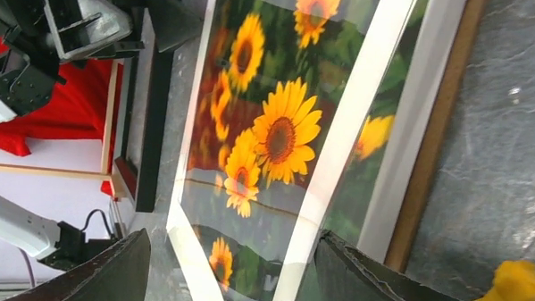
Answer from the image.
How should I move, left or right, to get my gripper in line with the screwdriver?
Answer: right
